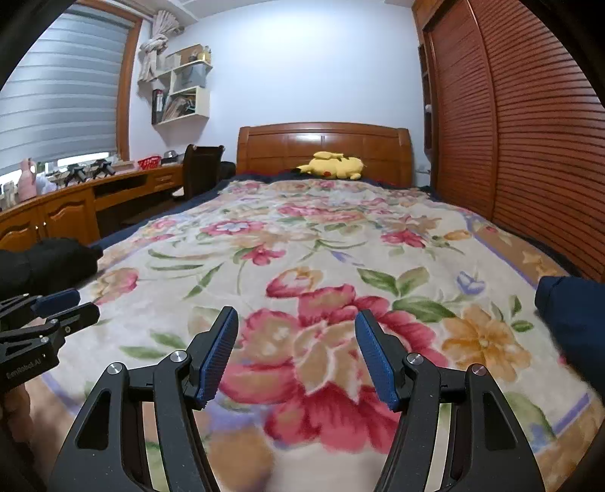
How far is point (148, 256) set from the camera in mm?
506

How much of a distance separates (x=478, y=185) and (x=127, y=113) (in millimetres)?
2519

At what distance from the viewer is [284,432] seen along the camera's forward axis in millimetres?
150

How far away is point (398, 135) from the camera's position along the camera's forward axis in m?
1.61

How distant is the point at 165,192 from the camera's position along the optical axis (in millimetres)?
1617

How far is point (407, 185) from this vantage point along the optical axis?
1680 millimetres

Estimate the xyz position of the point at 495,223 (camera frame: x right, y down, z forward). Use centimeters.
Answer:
(85.8, -11.6, 72.4)

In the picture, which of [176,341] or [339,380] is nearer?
[339,380]

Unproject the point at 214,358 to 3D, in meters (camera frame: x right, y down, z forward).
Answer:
(-0.030, 0.040, 0.076)

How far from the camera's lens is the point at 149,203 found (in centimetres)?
147.2

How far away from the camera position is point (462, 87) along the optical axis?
0.80 m

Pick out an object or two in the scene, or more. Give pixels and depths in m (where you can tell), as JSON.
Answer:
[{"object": "dark blue folded garment", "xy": [571, 326]}, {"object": "dark chair", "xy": [202, 167], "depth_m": 1.360}, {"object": "wooden desk", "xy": [76, 212]}]

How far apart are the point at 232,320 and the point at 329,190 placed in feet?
4.59

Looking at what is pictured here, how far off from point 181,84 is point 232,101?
559mm

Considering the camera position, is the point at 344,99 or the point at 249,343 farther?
the point at 344,99

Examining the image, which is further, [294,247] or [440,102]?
[440,102]

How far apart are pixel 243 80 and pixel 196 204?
4.636ft

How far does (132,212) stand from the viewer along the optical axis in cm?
131.1
